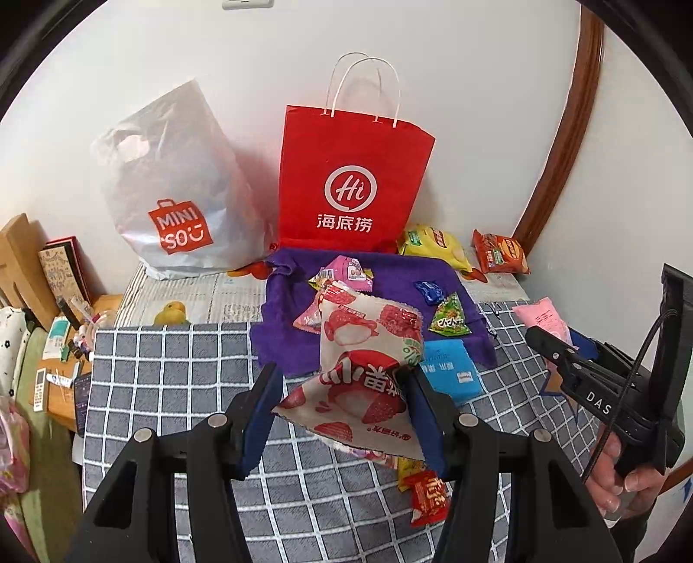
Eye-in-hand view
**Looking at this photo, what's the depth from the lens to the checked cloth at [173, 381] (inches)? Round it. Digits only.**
11

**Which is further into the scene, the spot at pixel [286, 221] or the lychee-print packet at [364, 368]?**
spot at pixel [286, 221]

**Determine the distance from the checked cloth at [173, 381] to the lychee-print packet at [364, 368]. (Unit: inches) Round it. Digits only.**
12

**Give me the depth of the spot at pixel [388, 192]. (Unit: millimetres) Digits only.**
405

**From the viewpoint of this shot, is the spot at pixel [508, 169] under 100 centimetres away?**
yes

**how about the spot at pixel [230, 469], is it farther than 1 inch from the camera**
yes

